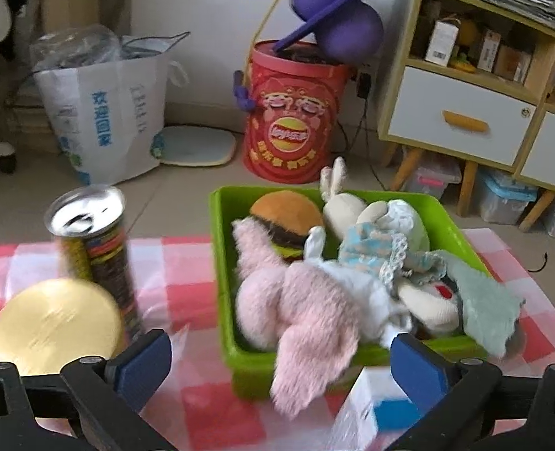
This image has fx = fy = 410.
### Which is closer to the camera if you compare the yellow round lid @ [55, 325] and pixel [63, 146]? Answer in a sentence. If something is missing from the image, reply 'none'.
The yellow round lid @ [55, 325] and pixel [63, 146] differ in depth, and the closer of them is the yellow round lid @ [55, 325].

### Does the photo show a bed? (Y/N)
N

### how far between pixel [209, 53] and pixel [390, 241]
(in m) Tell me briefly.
Straight-line distance, pixel [209, 53] to pixel [390, 241]: 1.050 m.

